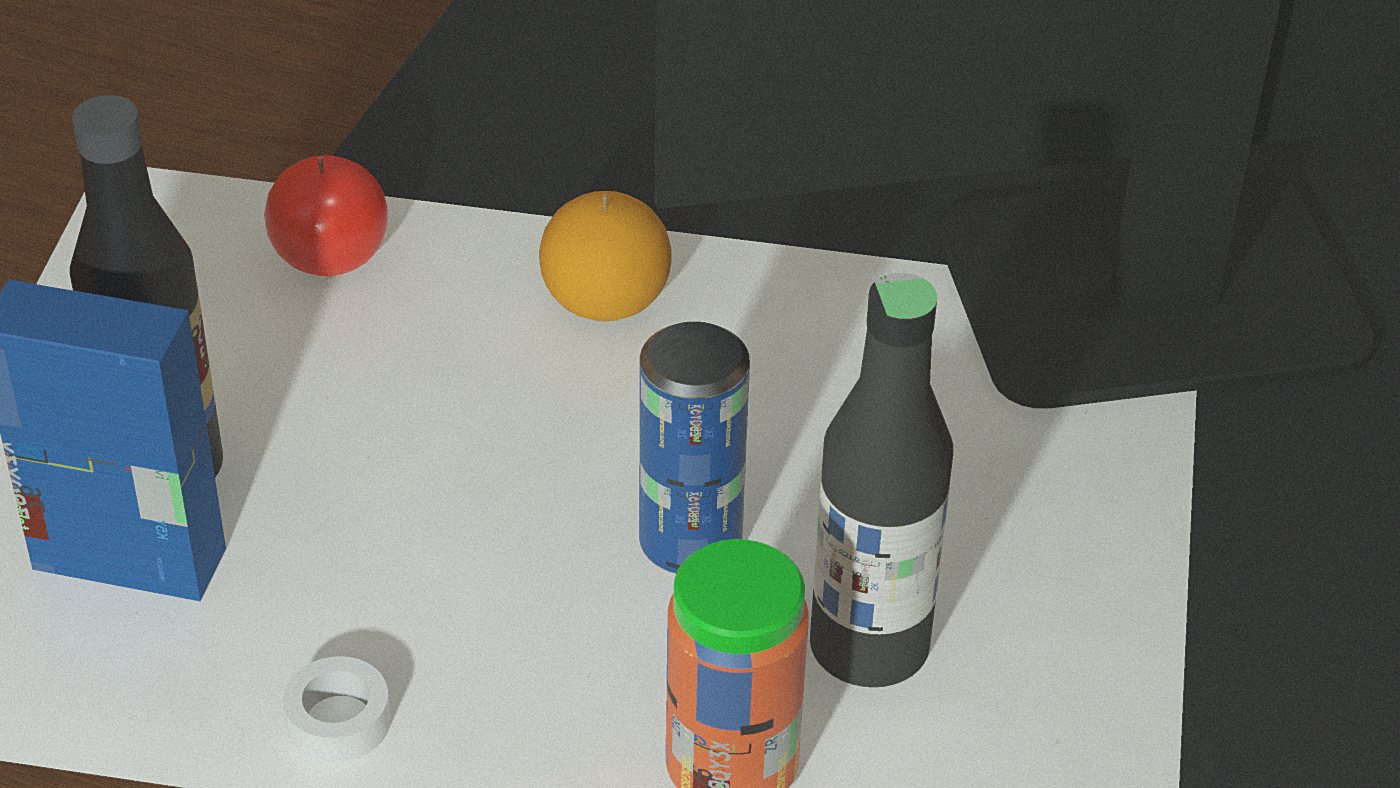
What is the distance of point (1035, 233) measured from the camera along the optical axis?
4.986 feet

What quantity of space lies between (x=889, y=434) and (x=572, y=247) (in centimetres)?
31.0

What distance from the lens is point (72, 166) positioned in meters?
2.524

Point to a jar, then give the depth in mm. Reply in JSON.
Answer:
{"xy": [735, 667], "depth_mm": 1153}

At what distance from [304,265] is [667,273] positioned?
204 millimetres

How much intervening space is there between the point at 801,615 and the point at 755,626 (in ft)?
0.091

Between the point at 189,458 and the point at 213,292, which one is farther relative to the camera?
the point at 213,292

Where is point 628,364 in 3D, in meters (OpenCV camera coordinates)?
(-0.039, -0.016, 1.449)

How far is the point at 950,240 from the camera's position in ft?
4.967

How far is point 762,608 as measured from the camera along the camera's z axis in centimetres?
115.1

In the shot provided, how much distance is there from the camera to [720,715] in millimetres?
1176

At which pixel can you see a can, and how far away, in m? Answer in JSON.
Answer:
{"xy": [691, 440], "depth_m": 1.265}

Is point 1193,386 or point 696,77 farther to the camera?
point 1193,386

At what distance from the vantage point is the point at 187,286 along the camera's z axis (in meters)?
1.291

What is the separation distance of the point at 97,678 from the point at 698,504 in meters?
0.305

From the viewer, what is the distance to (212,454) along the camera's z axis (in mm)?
1371

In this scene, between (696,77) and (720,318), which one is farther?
(720,318)

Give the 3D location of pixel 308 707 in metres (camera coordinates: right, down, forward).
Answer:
(-0.189, 0.151, 1.268)

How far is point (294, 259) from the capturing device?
1.469m
